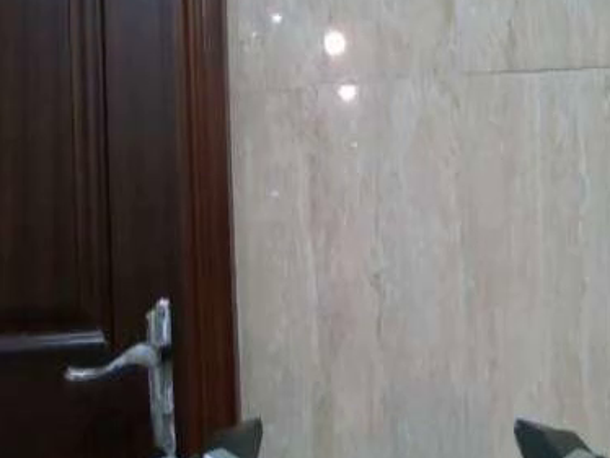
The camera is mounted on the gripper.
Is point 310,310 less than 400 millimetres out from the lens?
Nope.
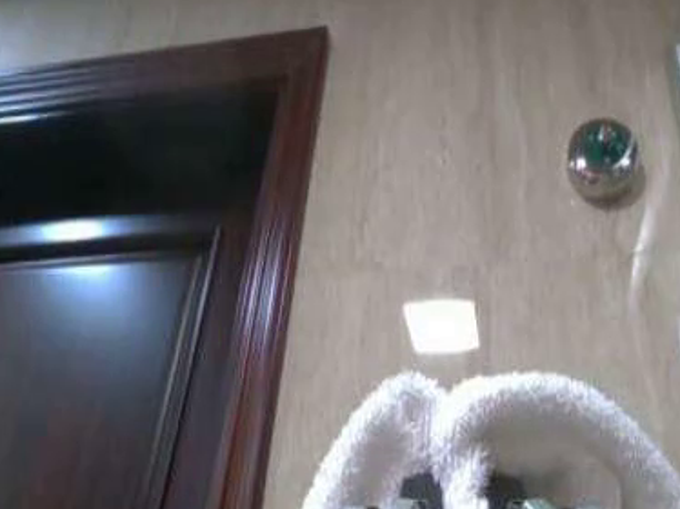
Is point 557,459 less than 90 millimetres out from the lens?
Nope.
